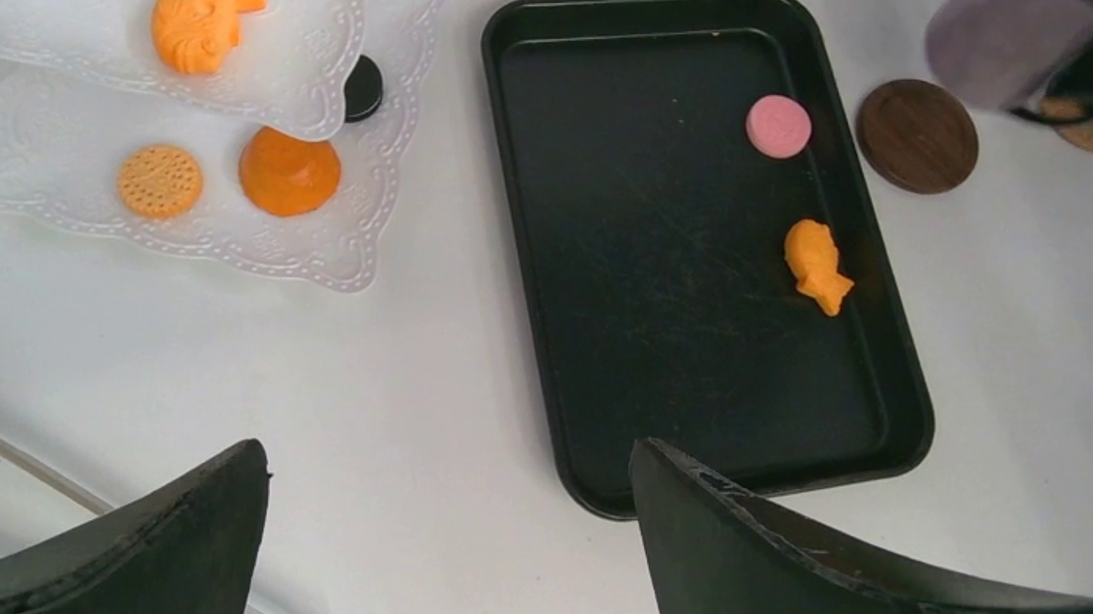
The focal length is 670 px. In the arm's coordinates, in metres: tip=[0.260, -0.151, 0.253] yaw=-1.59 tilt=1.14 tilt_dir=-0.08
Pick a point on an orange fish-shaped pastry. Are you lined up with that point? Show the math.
Orange fish-shaped pastry: at (810, 245)
Spot straight below the gripper: (406, 511)
Gap right in the picture ≈ 0.258 m
Gap up in the picture ≈ 0.167 m
Picture right, in the arm's axes = (cos(yaw), sin(yaw)) = (cos(-1.59), sin(-1.59)) = (-0.019, -1.000)
Picture up, in the arm's axes = (-sin(yaw), cos(yaw)) = (1.000, -0.019)
Move = gap right · picture right + gap up · picture up = 0.258 · (-0.019, -1.000) + 0.167 · (1.000, -0.019) = (0.162, -0.261) m
Target = tip + move = (0.260, -0.151) + (0.162, -0.261) = (0.422, -0.412) m
Distance to move = √(0.162² + (-0.261)²) = 0.307 m
Lined up (within 0.02 m)? 0.307 ≥ 0.02, so no
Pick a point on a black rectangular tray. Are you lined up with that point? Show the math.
Black rectangular tray: at (689, 356)
Spot straight below the gripper: (406, 511)
Gap right in the picture ≈ 0.178 m
Gap up in the picture ≈ 0.095 m
Picture right, in the arm's axes = (cos(yaw), sin(yaw)) = (cos(-1.59), sin(-1.59)) = (-0.019, -1.000)
Picture up, in the arm's axes = (-sin(yaw), cos(yaw)) = (1.000, -0.019)
Move = gap right · picture right + gap up · picture up = 0.178 · (-0.019, -1.000) + 0.095 · (1.000, -0.019) = (0.092, -0.180) m
Target = tip + move = (0.260, -0.151) + (0.092, -0.180) = (0.352, -0.331) m
Distance to move = √(0.092² + (-0.180)²) = 0.202 m
Lined up (within 0.02 m)? 0.202 ≥ 0.02, so no
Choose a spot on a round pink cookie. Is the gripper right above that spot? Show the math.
Round pink cookie: at (777, 117)
Spot straight below the gripper: (406, 511)
Gap right in the picture ≈ 0.254 m
Gap up in the picture ≈ 0.267 m
Picture right, in the arm's axes = (cos(yaw), sin(yaw)) = (cos(-1.59), sin(-1.59)) = (-0.019, -1.000)
Picture up, in the arm's axes = (-sin(yaw), cos(yaw)) = (1.000, -0.019)
Move = gap right · picture right + gap up · picture up = 0.254 · (-0.019, -1.000) + 0.267 · (1.000, -0.019) = (0.262, -0.259) m
Target = tip + move = (0.260, -0.151) + (0.262, -0.259) = (0.522, -0.410) m
Distance to move = √(0.262² + (-0.259)²) = 0.368 m
Lined up (within 0.02 m)? 0.368 ≥ 0.02, so no
